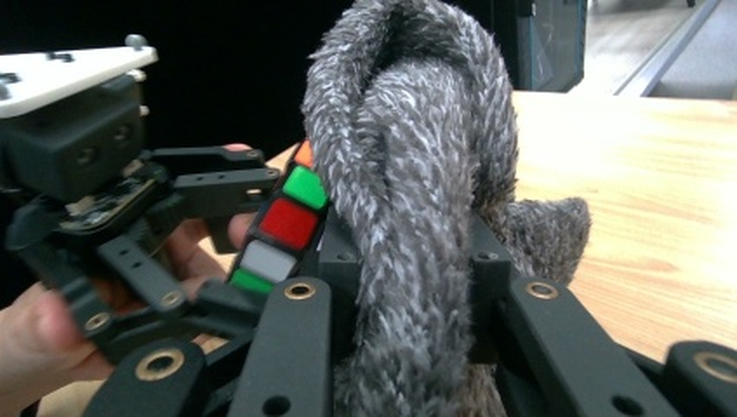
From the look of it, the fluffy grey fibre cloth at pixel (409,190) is 7.6 centimetres from the camera.
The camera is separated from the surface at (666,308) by 21.7 centimetres.
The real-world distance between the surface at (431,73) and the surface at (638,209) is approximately 27.3 centimetres.
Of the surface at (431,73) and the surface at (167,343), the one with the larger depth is the surface at (431,73).
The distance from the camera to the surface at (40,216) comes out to 15.4 centimetres.
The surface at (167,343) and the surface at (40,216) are 13.9 centimetres apart.
